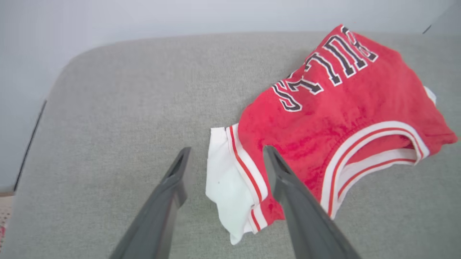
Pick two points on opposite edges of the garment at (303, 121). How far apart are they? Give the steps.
True size: about 16.3 cm
Endpoints: (278, 81), (347, 191)
Size in pixels = sqrt((347 - 278)^2 + (191 - 81)^2) = 130 px
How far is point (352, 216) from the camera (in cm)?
20.1
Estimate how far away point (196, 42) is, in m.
0.329
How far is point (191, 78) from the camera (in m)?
0.282
